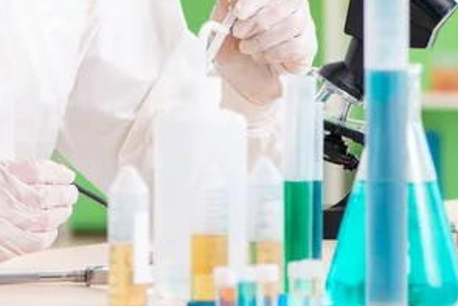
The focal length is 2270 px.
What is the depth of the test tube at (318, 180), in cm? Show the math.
Edges: (319, 101), (316, 259)
Real span ≈ 14.9 cm
Span in pixels = √((319 − 316)² + (259 − 101)²) = 158 px
Depth = focal length × real span ÷ span in pixels = 2270 × 14.9 ÷ 158 = 214.1 cm
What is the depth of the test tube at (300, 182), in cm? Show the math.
Edges: (301, 74), (296, 261)
Real span ≈ 17.4 cm
Span in pixels = √((301 − 296)² + (261 − 74)²) = 187 px
Depth = focal length × real span ÷ span in pixels = 2270 × 17.4 ÷ 187 = 211.2 cm
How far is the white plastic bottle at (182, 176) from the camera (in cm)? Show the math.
Edges: (186, 88), (185, 300)
Real span ≈ 19.9 cm
Span in pixels = √((186 − 185)² + (300 − 88)²) = 212 px
Depth = focal length × real span ÷ span in pixels = 2270 × 19.9 ÷ 212 = 213.1 cm
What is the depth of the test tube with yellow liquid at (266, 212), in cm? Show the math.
Edges: (265, 156), (265, 264)
Real span ≈ 9.8 cm
Span in pixels = 264 − 156 = 108 px
Depth = focal length × real span ÷ span in pixels = 2270 × 9.8 ÷ 108 = 206.0 cm
